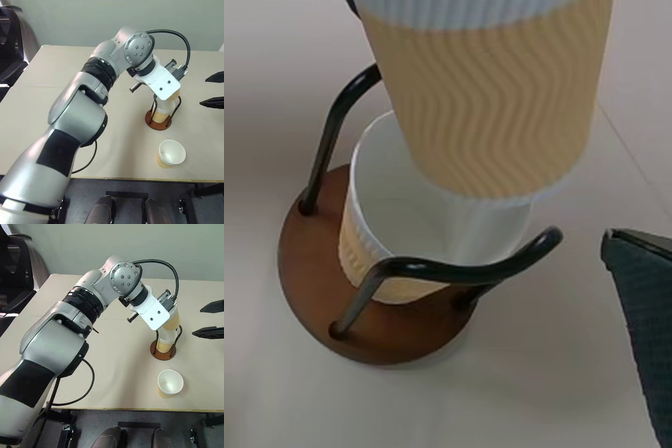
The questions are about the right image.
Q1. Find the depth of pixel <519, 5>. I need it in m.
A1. 0.144m

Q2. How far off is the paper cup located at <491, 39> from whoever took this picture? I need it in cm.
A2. 15.2cm

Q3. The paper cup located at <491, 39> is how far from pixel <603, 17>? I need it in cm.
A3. 3.1cm

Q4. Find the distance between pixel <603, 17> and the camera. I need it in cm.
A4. 16.4cm

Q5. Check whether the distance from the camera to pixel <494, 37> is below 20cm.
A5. Yep

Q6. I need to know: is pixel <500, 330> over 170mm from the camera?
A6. Yep

